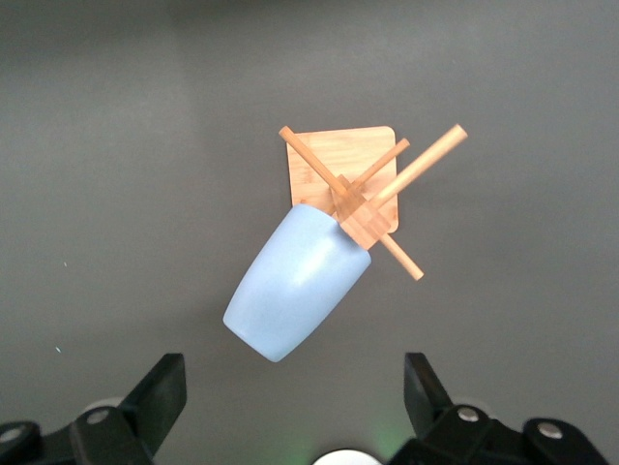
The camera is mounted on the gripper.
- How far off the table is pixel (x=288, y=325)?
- Roughly 33.9 cm
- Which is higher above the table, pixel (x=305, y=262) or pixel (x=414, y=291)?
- Pixel (x=305, y=262)
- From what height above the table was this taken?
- Roughly 58.7 cm
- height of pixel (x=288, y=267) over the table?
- Roughly 33.0 cm
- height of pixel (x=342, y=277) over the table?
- Roughly 32.4 cm
